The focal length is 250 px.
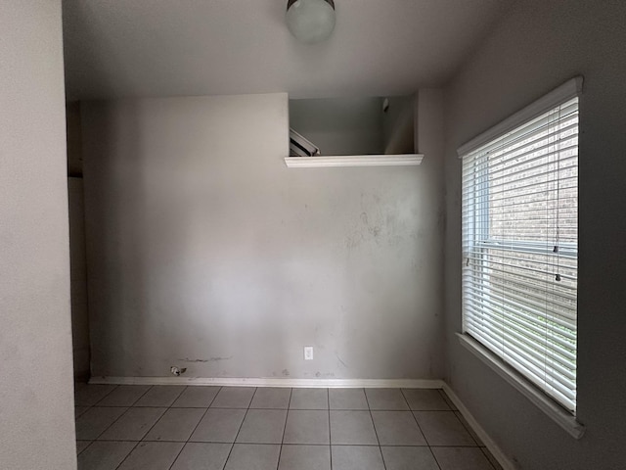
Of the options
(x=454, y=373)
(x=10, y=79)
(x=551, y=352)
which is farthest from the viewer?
(x=454, y=373)

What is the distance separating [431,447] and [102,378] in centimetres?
264

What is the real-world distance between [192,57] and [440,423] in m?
2.90

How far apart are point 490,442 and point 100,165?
11.2ft

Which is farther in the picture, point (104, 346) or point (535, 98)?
point (104, 346)

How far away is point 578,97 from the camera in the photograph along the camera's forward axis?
0.92 m

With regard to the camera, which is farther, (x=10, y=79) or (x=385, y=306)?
(x=385, y=306)

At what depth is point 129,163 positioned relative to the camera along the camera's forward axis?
6.97ft

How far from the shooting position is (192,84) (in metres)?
1.92

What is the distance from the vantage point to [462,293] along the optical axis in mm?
1780

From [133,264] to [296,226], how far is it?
4.75 feet

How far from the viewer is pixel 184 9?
4.12 feet

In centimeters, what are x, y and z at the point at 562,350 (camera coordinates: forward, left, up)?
(101, -101, -46)

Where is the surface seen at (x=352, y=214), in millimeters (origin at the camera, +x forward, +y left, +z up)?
(2080, -330, 167)

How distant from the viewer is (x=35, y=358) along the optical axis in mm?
926

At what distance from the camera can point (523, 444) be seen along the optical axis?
3.94 ft

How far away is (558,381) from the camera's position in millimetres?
1027

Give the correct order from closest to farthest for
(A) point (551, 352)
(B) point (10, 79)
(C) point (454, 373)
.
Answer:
(B) point (10, 79) → (A) point (551, 352) → (C) point (454, 373)

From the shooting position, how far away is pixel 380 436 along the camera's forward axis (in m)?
1.57

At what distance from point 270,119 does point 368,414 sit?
2354 mm

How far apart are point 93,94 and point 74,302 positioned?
1739 millimetres

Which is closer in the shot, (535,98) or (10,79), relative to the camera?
(10,79)

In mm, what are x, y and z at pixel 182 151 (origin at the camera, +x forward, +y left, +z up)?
(2111, 1104, 707)
